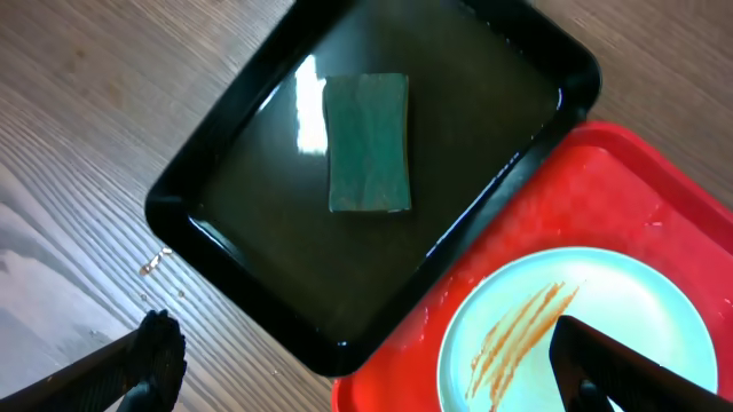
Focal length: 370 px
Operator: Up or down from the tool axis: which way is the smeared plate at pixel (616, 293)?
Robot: down
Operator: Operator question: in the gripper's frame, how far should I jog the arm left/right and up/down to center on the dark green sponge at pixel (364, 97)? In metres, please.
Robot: left 0.002 m, up 0.028 m
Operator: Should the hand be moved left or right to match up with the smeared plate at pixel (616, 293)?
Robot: right
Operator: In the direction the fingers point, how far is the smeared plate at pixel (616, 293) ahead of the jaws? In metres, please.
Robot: 0.142 m
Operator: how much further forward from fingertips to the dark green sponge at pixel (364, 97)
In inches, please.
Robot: 7.4 in
